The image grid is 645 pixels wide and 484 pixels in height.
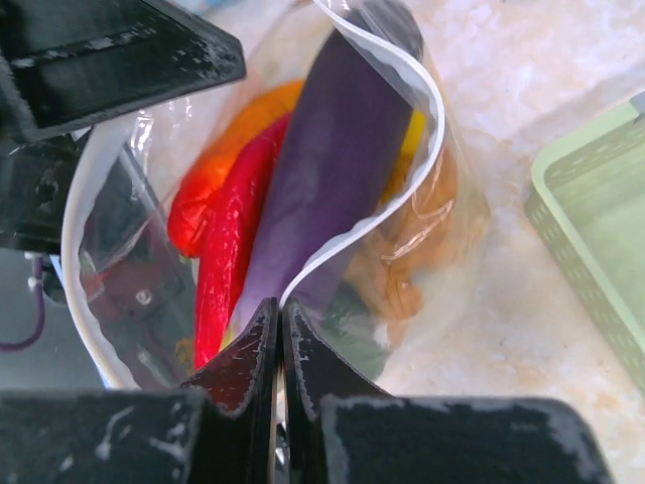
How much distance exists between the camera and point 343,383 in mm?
78

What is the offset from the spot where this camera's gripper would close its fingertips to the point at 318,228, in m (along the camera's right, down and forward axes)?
(0.012, -0.027, 0.016)

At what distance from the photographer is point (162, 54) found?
0.155 m

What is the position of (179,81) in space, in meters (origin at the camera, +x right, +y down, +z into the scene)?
(-0.054, -0.061, 0.161)

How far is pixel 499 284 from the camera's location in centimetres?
32.7

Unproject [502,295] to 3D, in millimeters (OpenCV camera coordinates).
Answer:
(130, 39, 326)

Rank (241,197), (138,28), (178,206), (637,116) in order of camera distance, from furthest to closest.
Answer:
(637,116) > (178,206) > (241,197) > (138,28)

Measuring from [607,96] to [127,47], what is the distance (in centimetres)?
33.1

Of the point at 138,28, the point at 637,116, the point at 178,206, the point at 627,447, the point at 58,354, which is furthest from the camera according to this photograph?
the point at 58,354

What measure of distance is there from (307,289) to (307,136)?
6.0cm

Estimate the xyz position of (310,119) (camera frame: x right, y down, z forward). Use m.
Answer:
(-0.005, -0.048, 0.172)

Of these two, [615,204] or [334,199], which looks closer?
[334,199]

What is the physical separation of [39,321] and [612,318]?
0.475 metres

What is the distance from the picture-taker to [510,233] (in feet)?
1.084

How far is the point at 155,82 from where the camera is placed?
157 mm

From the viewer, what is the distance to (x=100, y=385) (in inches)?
15.31

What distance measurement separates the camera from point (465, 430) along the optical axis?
33 millimetres

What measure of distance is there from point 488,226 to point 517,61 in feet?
0.433

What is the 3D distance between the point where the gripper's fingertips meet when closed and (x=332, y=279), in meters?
0.025

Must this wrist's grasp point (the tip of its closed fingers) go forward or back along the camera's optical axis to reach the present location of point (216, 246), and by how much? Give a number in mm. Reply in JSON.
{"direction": "forward", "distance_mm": 26}

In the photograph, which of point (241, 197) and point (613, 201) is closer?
point (241, 197)

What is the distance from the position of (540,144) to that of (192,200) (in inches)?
10.52

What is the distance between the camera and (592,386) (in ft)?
0.998

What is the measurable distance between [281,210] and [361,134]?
44 mm

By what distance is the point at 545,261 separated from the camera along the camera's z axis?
32.3 centimetres

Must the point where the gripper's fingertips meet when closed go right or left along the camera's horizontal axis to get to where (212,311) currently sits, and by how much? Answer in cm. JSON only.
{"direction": "left", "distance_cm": 3.0}

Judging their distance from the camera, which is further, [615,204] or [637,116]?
[615,204]
